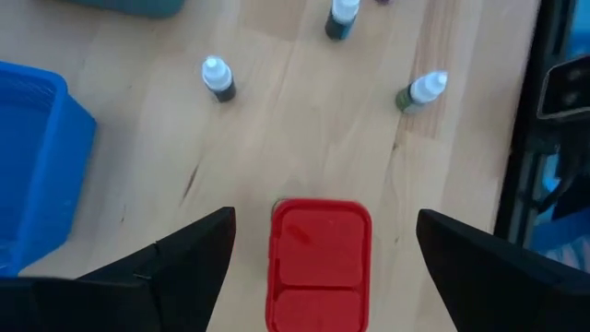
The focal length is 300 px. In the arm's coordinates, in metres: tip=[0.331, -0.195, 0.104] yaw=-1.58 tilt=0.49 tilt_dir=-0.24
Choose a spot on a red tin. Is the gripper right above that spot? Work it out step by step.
Red tin: pixel (317, 263)
Spot straight below the gripper: (312, 218)
Error right in the picture ≈ 0.002 m
Error up in the picture ≈ -0.020 m
Picture right, in the arm's axes = (cos(yaw), sin(yaw)) = (cos(-1.58), sin(-1.58)) = (-0.009, -1.000)
Picture up, in the arm's axes = (-sin(yaw), cos(yaw)) = (1.000, -0.009)
Move = error right * picture right + error up * picture up = 0.002 * (-0.009, -1.000) + (-0.020) * (1.000, -0.009) = (-0.020, -0.002) m
Goal = tip + move = (0.331, -0.195) + (-0.020, -0.002) = (0.311, -0.197) m
Length of the move = sqrt((-0.020)^2 + (-0.002)^2) = 0.02010 m
Lined up (within 0.02 m)? 0.02010 >= 0.02, so no
